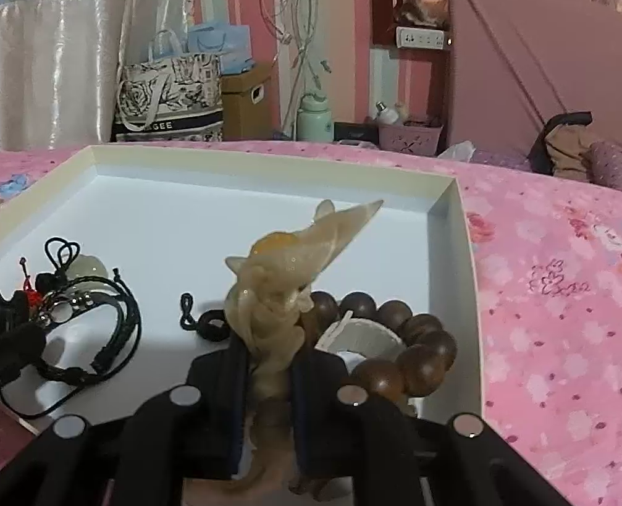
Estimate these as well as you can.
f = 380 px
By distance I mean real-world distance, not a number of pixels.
Measured point to point, the point at (433, 437) and the point at (256, 15) are 47 inches apart.
The cream fabric flower hairpiece located at (281, 288) sits 4 inches from the camera.
Measured from the camera, the point at (78, 270) is 8 inches away.
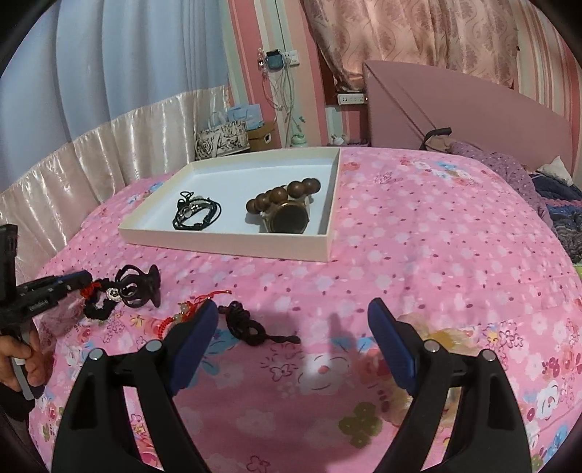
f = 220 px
Measured point to point, the pink floral spread located at (437, 237) and the tray located at (226, 240) are 9 inches apart.
The pink headboard located at (455, 116) sits 33 inches from the camera.
Measured from the camera, the point at (413, 160) is 14 inches away.
